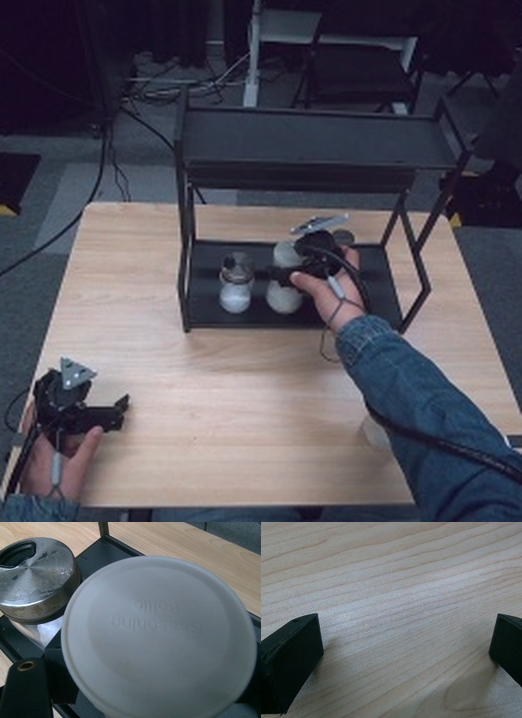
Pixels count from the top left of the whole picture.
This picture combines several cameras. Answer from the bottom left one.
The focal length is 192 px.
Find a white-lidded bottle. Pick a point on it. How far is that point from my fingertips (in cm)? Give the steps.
Where the fingertips would meet: at (140, 624), depth ~ 11.2 cm
White-lidded bottle: at (159, 639), depth ~ 6.9 cm
Ahead = object depth - fingertip depth = 6.9 - 11.2 = -4.3 cm
Right of the fingertips ~ 0.3 cm
Down from the fingertips ~ 0.3 cm
Straight-line distance = sqrt(ahead**2 + right**2 + down**2) = sqrt((-4.3)**2 + 0.3**2 + 0.3**2) = 4.3 cm
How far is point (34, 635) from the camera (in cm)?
11.3
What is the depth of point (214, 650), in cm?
6.6
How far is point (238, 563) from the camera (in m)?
0.265
